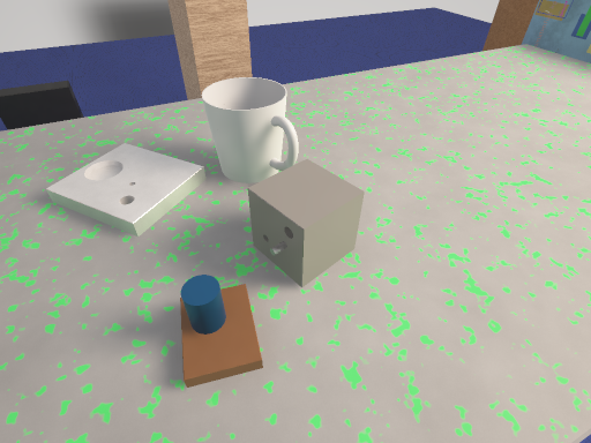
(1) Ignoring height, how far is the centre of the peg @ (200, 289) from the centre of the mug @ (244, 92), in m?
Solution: About 0.212 m.
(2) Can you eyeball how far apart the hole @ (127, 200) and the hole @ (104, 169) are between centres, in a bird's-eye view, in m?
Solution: About 0.067 m.
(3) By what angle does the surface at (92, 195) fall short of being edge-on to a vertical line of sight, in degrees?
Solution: About 90 deg.
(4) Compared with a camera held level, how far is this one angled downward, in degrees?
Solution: About 42 deg.
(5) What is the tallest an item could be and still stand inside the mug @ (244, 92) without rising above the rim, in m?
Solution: About 0.083 m.
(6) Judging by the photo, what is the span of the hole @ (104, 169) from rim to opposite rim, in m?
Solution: About 0.038 m.
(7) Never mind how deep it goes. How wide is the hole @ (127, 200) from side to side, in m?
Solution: About 0.014 m.
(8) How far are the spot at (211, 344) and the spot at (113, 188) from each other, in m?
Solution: About 0.206 m.
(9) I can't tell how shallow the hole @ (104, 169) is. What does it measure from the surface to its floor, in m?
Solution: About 0.007 m.
